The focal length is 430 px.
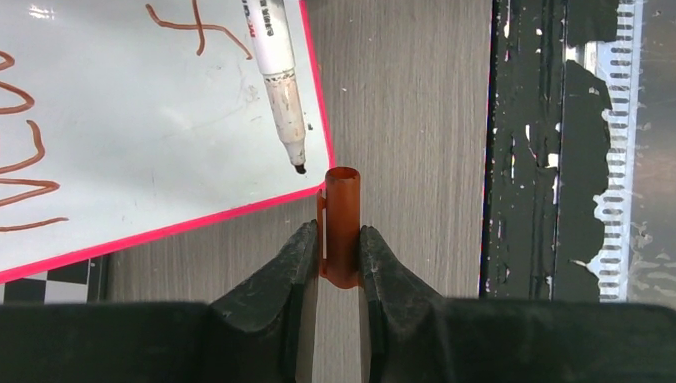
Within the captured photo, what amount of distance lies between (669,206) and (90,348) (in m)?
0.471

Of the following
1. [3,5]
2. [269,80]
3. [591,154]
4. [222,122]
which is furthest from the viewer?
[591,154]

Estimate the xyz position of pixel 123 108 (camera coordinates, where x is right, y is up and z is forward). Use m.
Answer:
(-0.125, 0.048, 0.250)

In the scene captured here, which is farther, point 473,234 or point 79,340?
point 473,234

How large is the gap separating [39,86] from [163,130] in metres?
0.067

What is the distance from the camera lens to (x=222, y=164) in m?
0.294

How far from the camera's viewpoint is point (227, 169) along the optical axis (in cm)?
29.6

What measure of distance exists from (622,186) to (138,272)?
443 millimetres

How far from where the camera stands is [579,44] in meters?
0.374

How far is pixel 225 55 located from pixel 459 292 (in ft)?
0.921

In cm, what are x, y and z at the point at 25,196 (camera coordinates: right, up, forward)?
(-15.6, -0.2, 21.6)

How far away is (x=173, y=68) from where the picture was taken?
27.3 cm

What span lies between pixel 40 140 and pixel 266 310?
0.207m

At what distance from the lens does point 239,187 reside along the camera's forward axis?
302 mm

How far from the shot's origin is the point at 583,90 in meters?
0.375

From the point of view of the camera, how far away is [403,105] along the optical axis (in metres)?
0.382

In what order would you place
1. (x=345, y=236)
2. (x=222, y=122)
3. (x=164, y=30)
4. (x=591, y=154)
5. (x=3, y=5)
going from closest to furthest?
1. (x=345, y=236)
2. (x=3, y=5)
3. (x=164, y=30)
4. (x=222, y=122)
5. (x=591, y=154)

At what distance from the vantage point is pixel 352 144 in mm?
385

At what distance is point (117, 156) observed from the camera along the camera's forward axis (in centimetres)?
24.7

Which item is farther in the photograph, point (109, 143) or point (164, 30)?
point (164, 30)

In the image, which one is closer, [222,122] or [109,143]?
[109,143]

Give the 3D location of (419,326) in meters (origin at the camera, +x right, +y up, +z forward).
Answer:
(0.008, -0.014, 0.044)

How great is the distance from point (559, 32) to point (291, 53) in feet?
1.149
